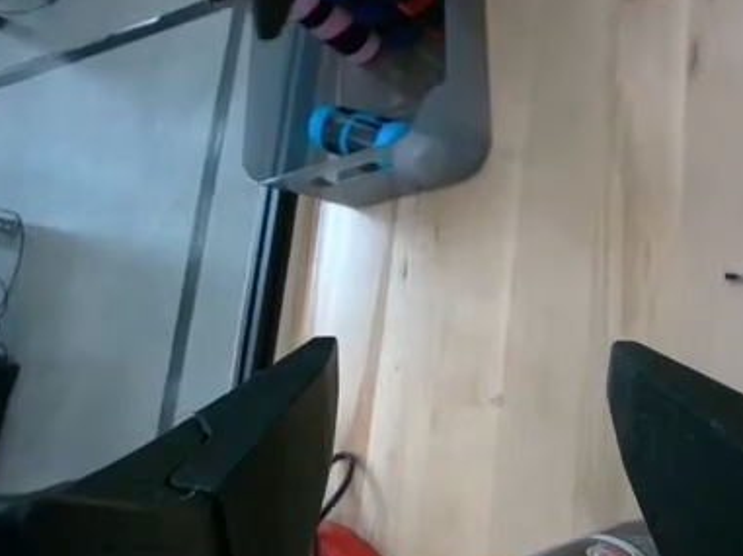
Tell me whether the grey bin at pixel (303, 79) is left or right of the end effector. left
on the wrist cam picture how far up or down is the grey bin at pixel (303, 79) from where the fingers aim up: 31 millimetres
